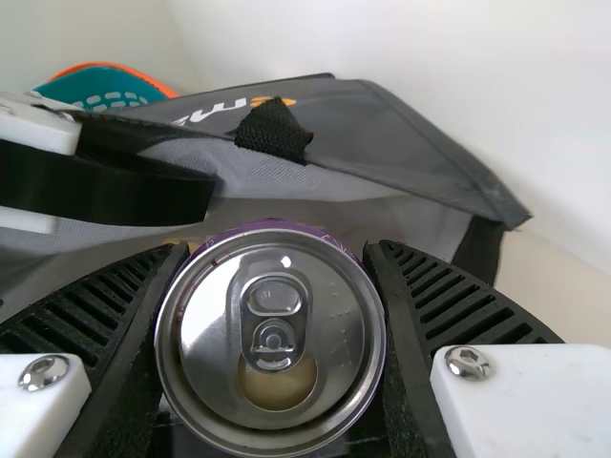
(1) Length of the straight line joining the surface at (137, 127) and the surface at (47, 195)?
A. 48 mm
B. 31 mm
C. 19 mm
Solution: A
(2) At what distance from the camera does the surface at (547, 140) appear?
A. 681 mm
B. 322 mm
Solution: B
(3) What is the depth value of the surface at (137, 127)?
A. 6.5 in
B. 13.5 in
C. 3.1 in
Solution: A
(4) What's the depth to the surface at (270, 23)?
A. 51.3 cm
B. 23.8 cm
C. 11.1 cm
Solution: A
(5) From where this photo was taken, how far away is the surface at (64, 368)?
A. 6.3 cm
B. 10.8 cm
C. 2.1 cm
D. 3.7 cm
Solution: A
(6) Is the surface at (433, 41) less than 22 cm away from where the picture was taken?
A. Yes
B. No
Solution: B
